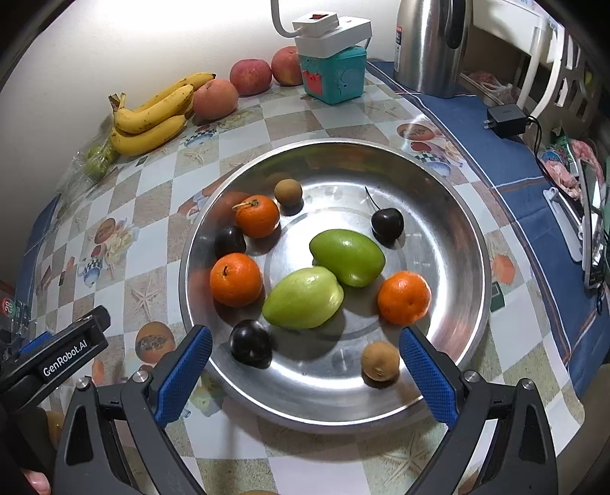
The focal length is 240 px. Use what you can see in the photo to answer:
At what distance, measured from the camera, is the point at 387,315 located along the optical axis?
0.15 meters

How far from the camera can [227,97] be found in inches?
10.62

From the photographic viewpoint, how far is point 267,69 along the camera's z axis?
289 millimetres

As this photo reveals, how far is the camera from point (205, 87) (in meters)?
0.26

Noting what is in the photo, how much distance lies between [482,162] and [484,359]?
233 millimetres

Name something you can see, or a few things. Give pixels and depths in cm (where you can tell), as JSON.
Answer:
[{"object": "power strip", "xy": [343, 37]}, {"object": "steel kettle", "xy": [431, 45]}, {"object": "steel bowl", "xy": [469, 243], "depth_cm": 14.9}, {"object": "cherry", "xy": [387, 223], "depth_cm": 17.4}]

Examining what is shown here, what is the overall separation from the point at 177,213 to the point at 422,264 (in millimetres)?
250

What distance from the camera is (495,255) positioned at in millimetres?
166

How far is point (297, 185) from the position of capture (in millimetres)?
198

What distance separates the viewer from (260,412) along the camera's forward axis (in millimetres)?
116

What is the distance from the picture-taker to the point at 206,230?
181 mm

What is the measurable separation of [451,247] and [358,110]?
0.23m

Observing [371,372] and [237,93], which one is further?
[237,93]

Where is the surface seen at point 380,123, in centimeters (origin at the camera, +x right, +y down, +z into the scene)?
(9.8, -17.8, 25.1)

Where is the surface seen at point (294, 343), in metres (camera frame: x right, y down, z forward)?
(-0.007, 0.059, 0.163)

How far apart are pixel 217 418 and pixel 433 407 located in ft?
0.51

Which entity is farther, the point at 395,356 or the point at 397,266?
the point at 397,266

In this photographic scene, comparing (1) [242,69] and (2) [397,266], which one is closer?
(2) [397,266]
